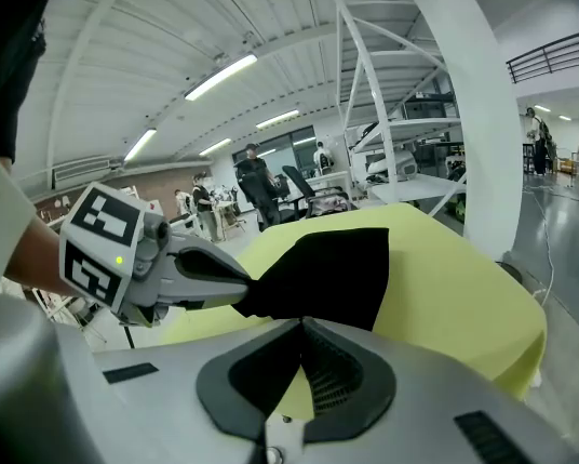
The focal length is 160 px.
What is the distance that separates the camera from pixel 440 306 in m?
0.160

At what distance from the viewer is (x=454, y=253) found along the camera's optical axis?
8.94 inches

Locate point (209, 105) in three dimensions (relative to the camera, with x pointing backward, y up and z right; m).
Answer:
(-2.871, 2.707, -1.757)

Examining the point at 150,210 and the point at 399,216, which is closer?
the point at 399,216

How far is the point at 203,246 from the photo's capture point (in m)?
0.192

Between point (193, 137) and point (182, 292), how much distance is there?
5666 millimetres

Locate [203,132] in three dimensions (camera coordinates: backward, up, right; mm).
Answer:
(-4130, 2891, -2525)

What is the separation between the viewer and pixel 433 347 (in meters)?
0.120

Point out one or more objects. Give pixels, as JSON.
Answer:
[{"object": "bag", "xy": [330, 275]}]

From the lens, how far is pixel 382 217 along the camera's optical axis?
49.8 centimetres

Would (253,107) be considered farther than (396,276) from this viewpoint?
Yes

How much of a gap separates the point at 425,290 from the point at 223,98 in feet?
13.871

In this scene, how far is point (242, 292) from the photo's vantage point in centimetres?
17.6

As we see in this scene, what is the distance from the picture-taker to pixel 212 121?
145.67 inches

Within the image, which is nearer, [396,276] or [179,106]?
[396,276]

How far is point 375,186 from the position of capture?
4.168 feet

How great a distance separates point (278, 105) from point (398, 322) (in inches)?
193.11

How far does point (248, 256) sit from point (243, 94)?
13.003 feet
